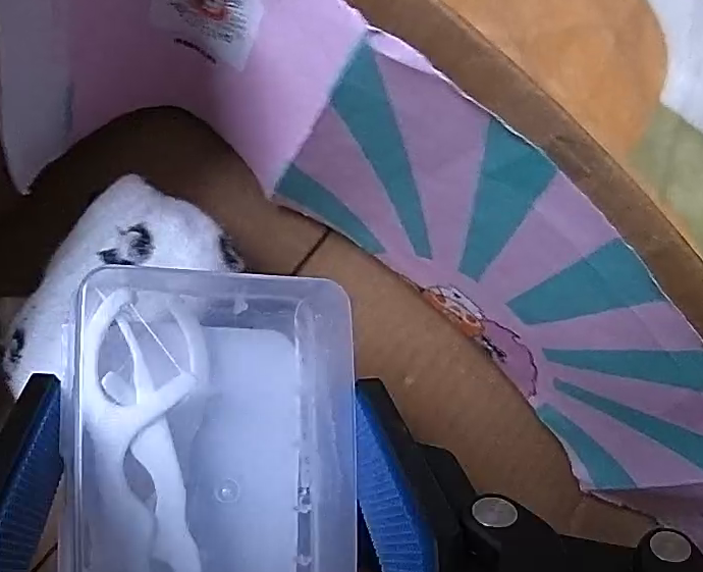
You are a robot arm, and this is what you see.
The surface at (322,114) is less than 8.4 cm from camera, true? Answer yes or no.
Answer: No
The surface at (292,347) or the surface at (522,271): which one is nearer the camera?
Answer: surface at (292,347)
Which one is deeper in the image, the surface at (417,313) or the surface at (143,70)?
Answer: surface at (417,313)
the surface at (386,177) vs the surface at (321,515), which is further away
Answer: surface at (386,177)
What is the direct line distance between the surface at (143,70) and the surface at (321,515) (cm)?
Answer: 12.3
